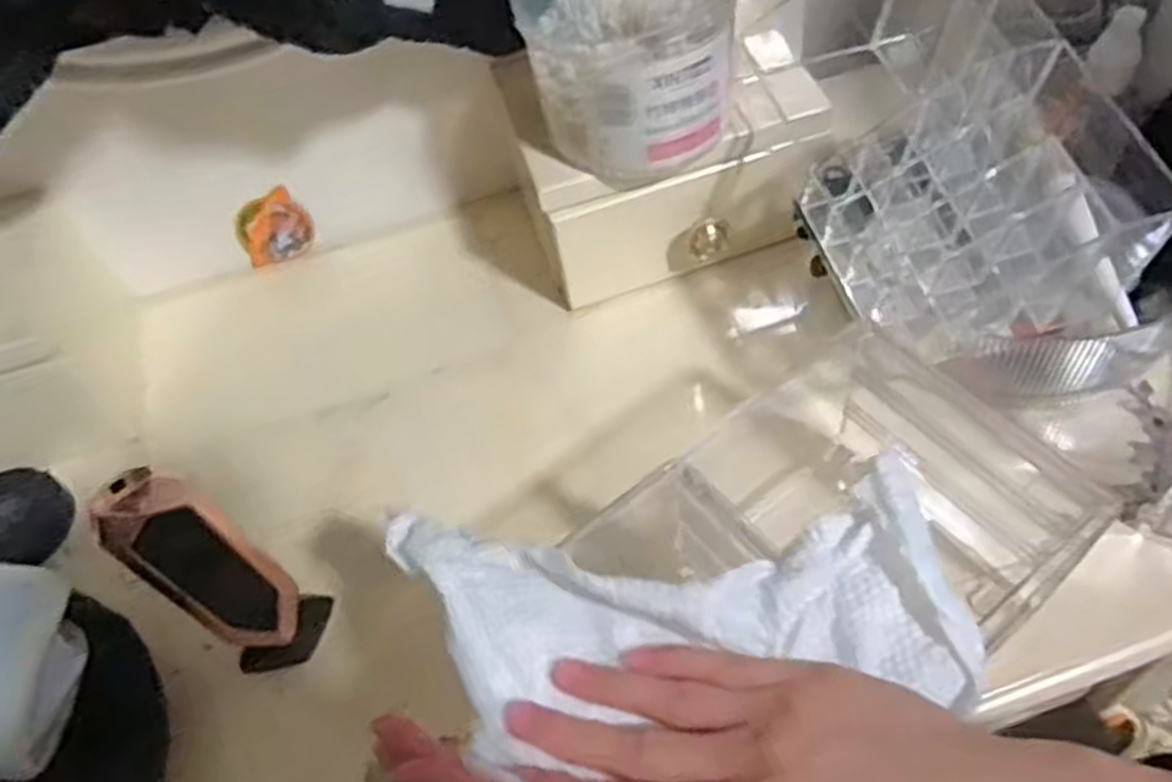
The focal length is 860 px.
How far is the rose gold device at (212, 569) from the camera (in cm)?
38.5
